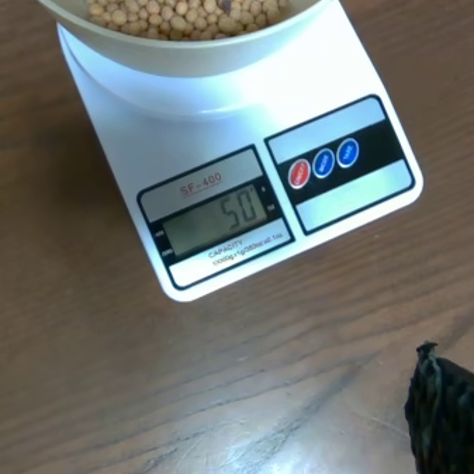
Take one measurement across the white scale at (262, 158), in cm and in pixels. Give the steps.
True size: about 15.1 cm
Opposite edges: (112, 170), (368, 60)
Size in the image = sqrt((368 - 112)^2 + (170 - 60)^2) = 279 px
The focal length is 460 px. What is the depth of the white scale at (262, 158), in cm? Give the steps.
Distance = focal length * true size / size in the image = 460 * 15.1 / 279 = 24.9 cm
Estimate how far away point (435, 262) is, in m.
0.255
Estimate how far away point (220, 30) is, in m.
0.221
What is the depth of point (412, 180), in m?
0.245
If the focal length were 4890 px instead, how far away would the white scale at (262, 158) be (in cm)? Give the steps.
Distance = focal length * true size / size in the image = 4890 * 15.1 / 279 = 264.7 cm
